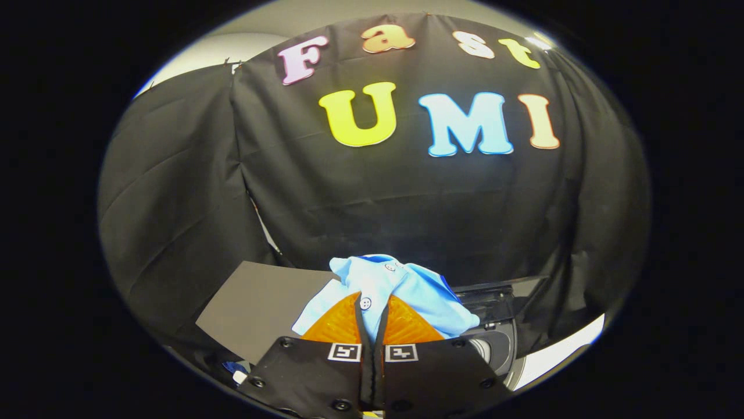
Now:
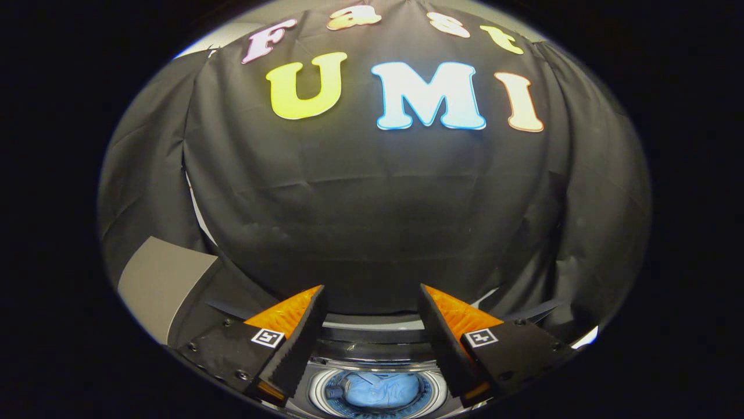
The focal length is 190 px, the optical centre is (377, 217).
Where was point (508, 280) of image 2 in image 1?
[534, 270]
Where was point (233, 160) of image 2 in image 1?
[299, 182]
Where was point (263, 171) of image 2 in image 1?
[331, 191]
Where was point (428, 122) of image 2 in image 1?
[469, 150]
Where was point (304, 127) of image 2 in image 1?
[365, 153]
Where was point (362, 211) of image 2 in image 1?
[420, 221]
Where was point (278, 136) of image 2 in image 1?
[343, 161]
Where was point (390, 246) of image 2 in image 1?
[441, 247]
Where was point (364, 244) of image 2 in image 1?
[421, 246]
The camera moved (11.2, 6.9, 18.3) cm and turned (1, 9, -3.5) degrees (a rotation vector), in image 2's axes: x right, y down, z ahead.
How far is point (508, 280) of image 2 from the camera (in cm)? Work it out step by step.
Same point in image 1: (534, 270)
Lens distortion: too large to triangulate
Estimated depth: about 78.3 cm
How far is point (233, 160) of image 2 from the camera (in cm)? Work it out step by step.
Same point in image 1: (299, 182)
Lens distortion: too large to triangulate
Estimated depth: about 58.9 cm
